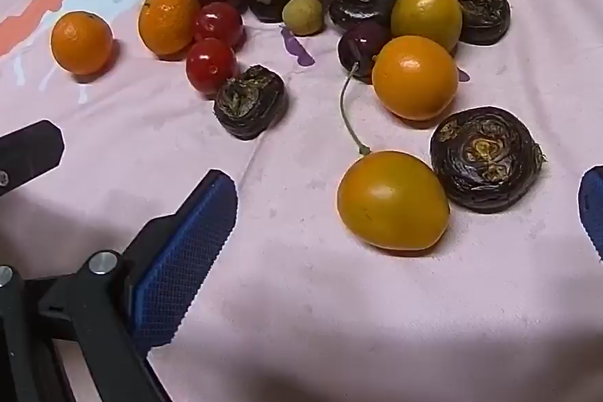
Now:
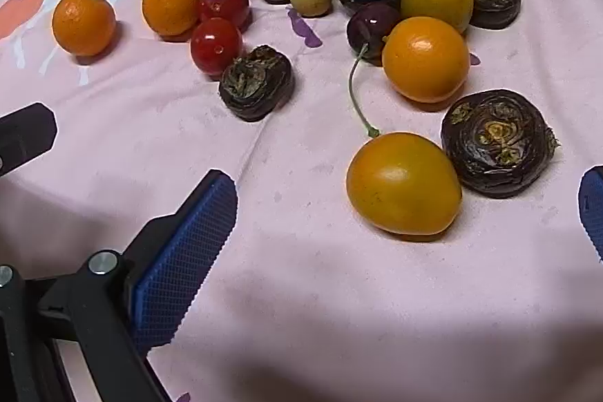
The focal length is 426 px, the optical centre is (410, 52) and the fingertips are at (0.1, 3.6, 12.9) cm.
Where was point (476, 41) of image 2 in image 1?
[465, 58]
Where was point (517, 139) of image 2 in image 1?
[503, 155]
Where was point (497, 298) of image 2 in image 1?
[486, 310]
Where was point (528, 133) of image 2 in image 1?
[515, 150]
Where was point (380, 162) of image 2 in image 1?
[369, 180]
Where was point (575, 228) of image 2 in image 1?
[567, 236]
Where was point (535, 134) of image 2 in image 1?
[522, 150]
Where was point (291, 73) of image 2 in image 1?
[284, 92]
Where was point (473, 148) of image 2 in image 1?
[460, 165]
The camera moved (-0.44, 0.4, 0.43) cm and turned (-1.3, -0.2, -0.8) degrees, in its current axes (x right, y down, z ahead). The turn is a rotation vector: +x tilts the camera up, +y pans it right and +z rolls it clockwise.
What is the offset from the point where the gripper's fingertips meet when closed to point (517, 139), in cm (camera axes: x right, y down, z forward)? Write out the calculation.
In image 1: (503, 155)
Lens distortion: small
With the camera's turn undone = (503, 155) rotated by (1.3, 0.2, 0.8) degrees = (503, 146)
Disparity in x = 503 − 517 = -14 px
Pixels from centre = 503 − 410 = 93 px
Depth = (focal length × move right − pixels from centre × move ahead) / disparity = (426 × (-0.44) − 93 × 0.43) / (-14) = (-187.44 − 39.99) / (-14) = -227.43 / (-14) = 16.2 cm
Right of the camera ≈ 4.2 cm
Down from the camera ≈ 3.4 cm
From the fingertips = (right, down, depth) − fingertips = (4.2, 3.4, 16.2) − (0.1, 3.6, 12.9) = (4.1, -0.2, 3.3) cm
Between the fingers? no
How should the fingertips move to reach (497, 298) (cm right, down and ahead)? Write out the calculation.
In image 1: (486, 310)
Lens distortion: too large to triangulate
Depth by eye ≈ 13.1 cm
Right of the camera ≈ 3.1 cm
Down from the camera ≈ 8.7 cm
From the fingertips = (right, down, depth) − fingertips = (3.1, 8.7, 13.1) − (0.1, 3.6, 12.9) = (3.0, 5.1, 0.2) cm
Between the fingers? no
